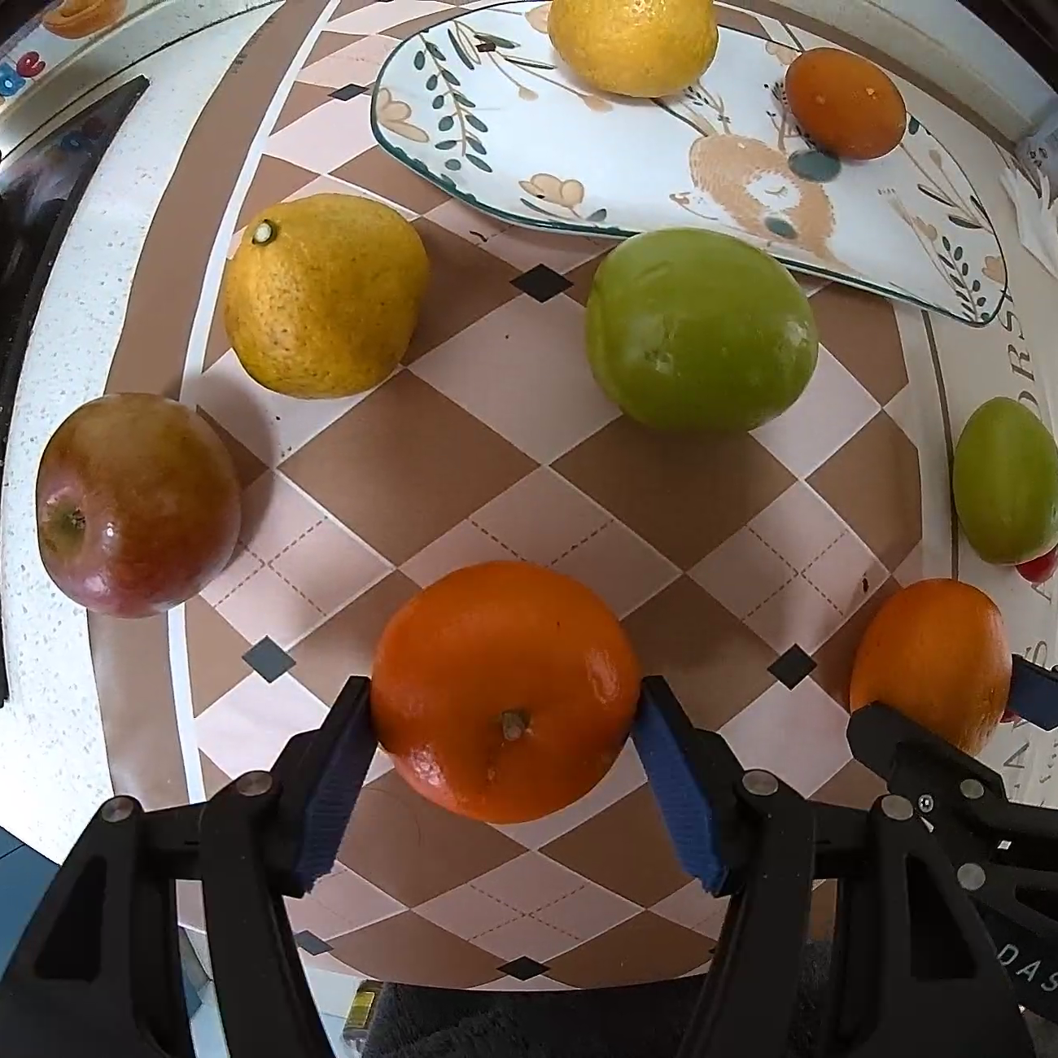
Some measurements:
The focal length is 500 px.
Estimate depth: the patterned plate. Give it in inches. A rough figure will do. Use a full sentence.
Judging by eye, the patterned plate is 5 inches from the camera.
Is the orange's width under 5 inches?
Yes.
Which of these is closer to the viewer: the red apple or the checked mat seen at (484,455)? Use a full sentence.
Of the red apple and the checked mat, nearest the camera position is the red apple.
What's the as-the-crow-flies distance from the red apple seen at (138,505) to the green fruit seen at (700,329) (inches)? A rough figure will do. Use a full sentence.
The estimated distance from the green fruit to the red apple is 5 inches.
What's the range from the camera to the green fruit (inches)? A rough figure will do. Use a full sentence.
The green fruit sits 4 inches from the camera.
